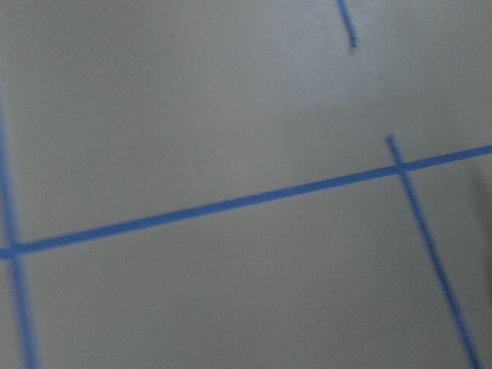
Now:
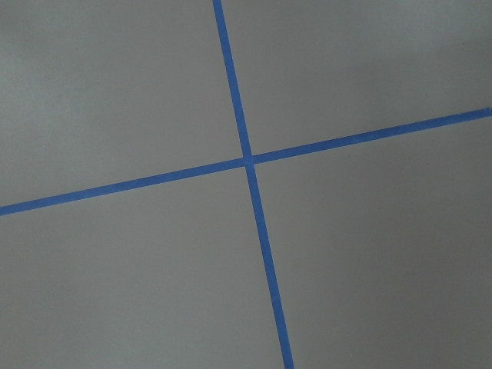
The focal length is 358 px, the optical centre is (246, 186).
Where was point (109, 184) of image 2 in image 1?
out of view
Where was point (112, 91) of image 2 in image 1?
out of view
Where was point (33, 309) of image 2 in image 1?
out of view
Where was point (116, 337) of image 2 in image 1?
out of view
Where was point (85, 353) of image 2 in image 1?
out of view
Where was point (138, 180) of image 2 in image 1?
out of view
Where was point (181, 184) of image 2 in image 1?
out of view
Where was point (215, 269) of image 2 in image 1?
out of view
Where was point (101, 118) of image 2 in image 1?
out of view
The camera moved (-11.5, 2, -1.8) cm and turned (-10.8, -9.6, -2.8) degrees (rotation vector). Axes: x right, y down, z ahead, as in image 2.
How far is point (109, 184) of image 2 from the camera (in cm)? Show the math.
In image 1: out of view, so can't triangulate
Estimated depth ≈ 40.4 cm
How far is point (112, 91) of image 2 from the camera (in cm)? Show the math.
In image 1: out of view, so can't triangulate
Estimated depth ≈ 41.1 cm
